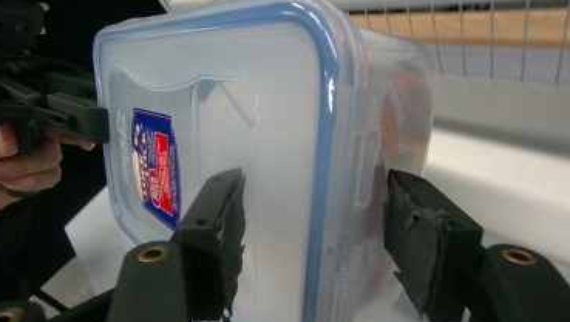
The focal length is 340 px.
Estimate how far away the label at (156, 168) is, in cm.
18.2
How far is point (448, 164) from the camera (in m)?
0.287
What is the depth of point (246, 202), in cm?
10.9
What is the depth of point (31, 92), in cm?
21.2
